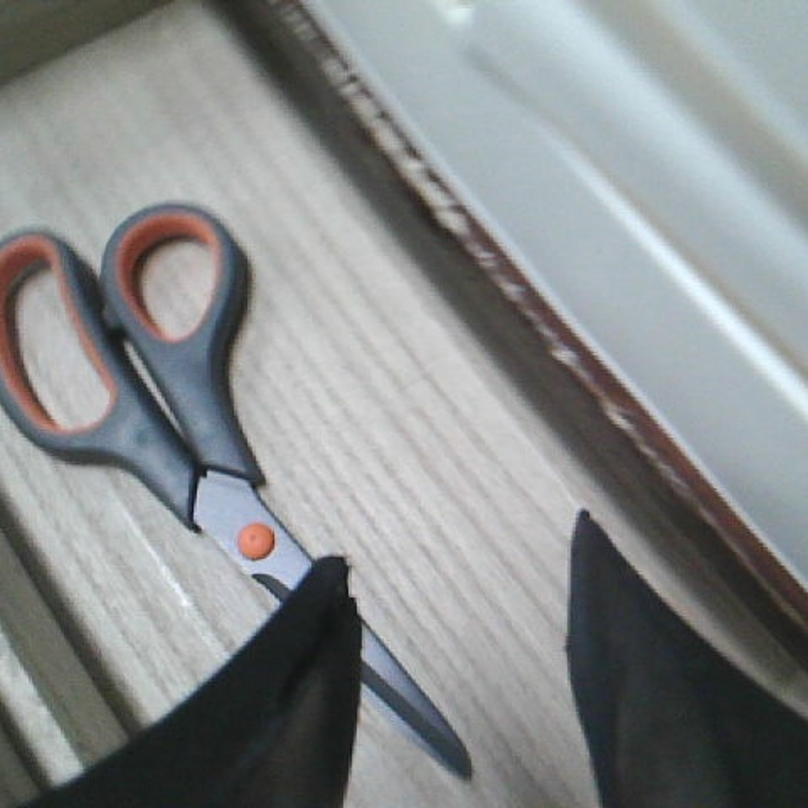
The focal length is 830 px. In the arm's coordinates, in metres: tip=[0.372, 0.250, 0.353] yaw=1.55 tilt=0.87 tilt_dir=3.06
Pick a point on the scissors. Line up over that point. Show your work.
Scissors: pixel (201, 470)
Spot straight below the gripper: (442, 718)
Offset right in the image ≈ -0.067 m
Offset up in the image ≈ 0.063 m
Image right, in the arm's axes = (cos(yaw), sin(yaw)) = (cos(1.55), sin(1.55)) = (0.021, 1.000)
Image up, in the arm's axes = (-sin(yaw), cos(yaw)) = (-1.000, 0.021)
Move = offset right * image right + offset up * image up = -0.067 * (0.021, 1.000) + 0.063 * (-1.000, 0.021) = (-0.064, -0.066) m
New position = tip + move = (0.372, 0.250) + (-0.064, -0.066) = (0.308, 0.184) m
Length of the move = sqrt((-0.064)^2 + (-0.066)^2) = 0.092 m
Lined up before moving (within 0.02 m)? 0.092 >= 0.02, so no
